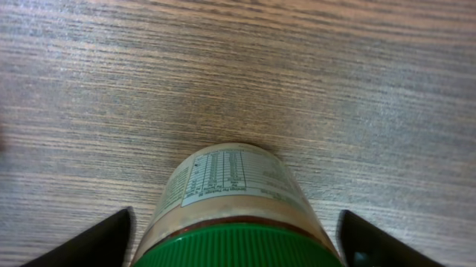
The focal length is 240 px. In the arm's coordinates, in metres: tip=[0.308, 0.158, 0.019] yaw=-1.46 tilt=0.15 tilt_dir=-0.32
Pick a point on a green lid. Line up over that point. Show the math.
Green lid: at (230, 244)
Spot straight below the gripper: (231, 183)
Error right in the image ~ -0.003 m
Error up in the image ~ 0.016 m, after correcting for the viewing angle (in raw pixels, the point is below the landing spot)
Image right, in the arm's axes = (cos(yaw), sin(yaw)) = (cos(-1.46), sin(-1.46)) = (0.111, -0.994)
Image up, in the arm's axes = (-sin(yaw), cos(yaw)) = (0.994, 0.111)
Move = error right * image right + error up * image up = -0.003 * (0.111, -0.994) + 0.016 * (0.994, 0.111) = (0.016, 0.005) m
Target = tip + move = (0.308, 0.158) + (0.016, 0.005) = (0.324, 0.163) m
Distance to move = sqrt(0.016**2 + 0.005**2) = 0.017 m
Lined up already (within 0.02 m)? 0.017 < 0.02, so yes
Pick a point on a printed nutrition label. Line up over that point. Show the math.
Printed nutrition label: at (232, 173)
Spot straight below the gripper: (231, 183)
Error right in the image ~ -0.002 m
Error up in the image ~ 0.020 m
Image right, in the arm's axes = (cos(yaw), sin(yaw)) = (cos(-1.46), sin(-1.46)) = (0.111, -0.994)
Image up, in the arm's axes = (-sin(yaw), cos(yaw)) = (0.994, 0.111)
Move = error right * image right + error up * image up = -0.002 * (0.111, -0.994) + 0.020 * (0.994, 0.111) = (0.020, 0.004) m
Target = tip + move = (0.308, 0.158) + (0.020, 0.004) = (0.328, 0.162) m
Distance to move = sqrt(0.020**2 + 0.004**2) = 0.02040 m
Lined up already (within 0.02 m)? 0.02040 >= 0.02, so no
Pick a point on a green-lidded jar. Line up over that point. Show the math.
Green-lidded jar: at (235, 218)
Spot straight below the gripper: (231, 183)
Error right in the image ~ -0.002 m
Error up in the image ~ 0.018 m, after correcting for the viewing angle (in raw pixels, the point is below the landing spot)
Image right, in the arm's axes = (cos(yaw), sin(yaw)) = (cos(-1.46), sin(-1.46)) = (0.111, -0.994)
Image up, in the arm's axes = (-sin(yaw), cos(yaw)) = (0.994, 0.111)
Move = error right * image right + error up * image up = -0.002 * (0.111, -0.994) + 0.018 * (0.994, 0.111) = (0.018, 0.004) m
Target = tip + move = (0.308, 0.158) + (0.018, 0.004) = (0.326, 0.162) m
Distance to move = sqrt(0.018**2 + 0.004**2) = 0.018 m
Lined up already (within 0.02 m)? 0.018 < 0.02, so yes
